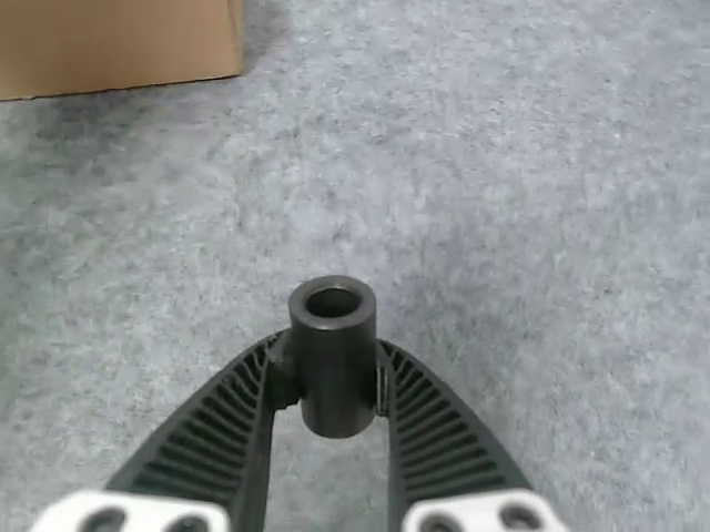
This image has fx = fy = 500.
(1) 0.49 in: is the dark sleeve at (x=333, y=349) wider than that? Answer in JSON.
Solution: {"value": true}
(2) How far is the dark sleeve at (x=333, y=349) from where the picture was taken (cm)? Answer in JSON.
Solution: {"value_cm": 11.2}
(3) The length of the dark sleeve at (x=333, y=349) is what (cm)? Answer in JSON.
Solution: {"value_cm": 4.1}
